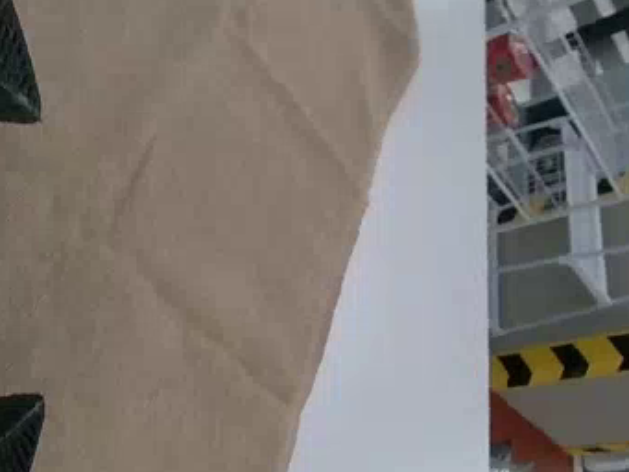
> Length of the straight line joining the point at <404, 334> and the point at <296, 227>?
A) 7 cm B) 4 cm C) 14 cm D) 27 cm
C) 14 cm
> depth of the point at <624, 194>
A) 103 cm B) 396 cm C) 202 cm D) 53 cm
C) 202 cm
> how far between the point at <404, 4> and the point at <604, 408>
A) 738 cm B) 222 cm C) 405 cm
B) 222 cm
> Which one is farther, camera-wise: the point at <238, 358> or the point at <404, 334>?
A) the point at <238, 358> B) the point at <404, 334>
B) the point at <404, 334>
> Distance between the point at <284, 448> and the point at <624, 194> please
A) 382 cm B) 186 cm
B) 186 cm
